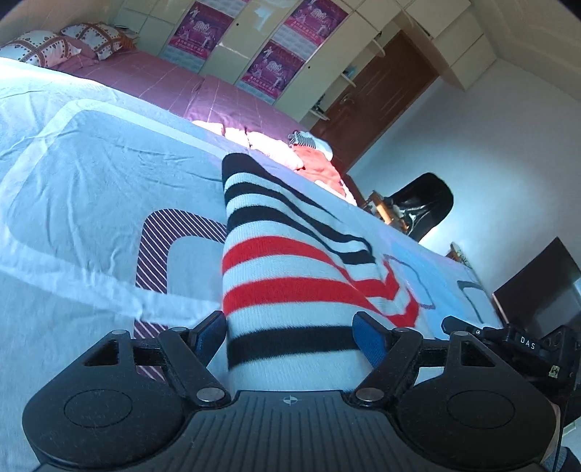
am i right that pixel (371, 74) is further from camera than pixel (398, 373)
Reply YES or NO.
YES.
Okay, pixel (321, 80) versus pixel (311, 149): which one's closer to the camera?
Pixel (311, 149).
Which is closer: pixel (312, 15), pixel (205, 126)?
Pixel (205, 126).
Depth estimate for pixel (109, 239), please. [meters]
0.16 m.
